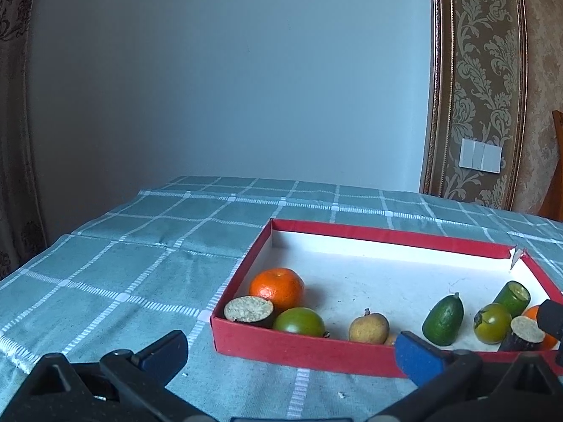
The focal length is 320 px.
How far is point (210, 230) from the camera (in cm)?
40.9
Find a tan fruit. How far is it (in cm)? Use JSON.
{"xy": [369, 328], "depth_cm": 20.6}
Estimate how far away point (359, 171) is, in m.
0.878
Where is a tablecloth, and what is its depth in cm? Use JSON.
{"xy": [132, 264], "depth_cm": 32.2}
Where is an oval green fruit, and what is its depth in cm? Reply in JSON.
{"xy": [443, 326], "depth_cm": 21.8}
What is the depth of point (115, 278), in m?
0.292
